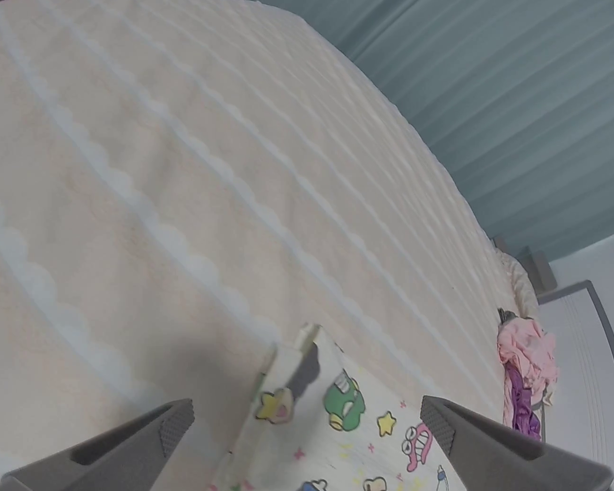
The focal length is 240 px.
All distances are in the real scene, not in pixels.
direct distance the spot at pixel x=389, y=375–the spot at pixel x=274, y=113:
33.1 cm.
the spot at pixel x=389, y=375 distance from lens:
21.0 cm.
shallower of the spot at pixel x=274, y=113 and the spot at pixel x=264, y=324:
The spot at pixel x=264, y=324.
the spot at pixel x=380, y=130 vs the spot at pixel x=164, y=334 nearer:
The spot at pixel x=164, y=334.
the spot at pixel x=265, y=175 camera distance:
23.2 cm.
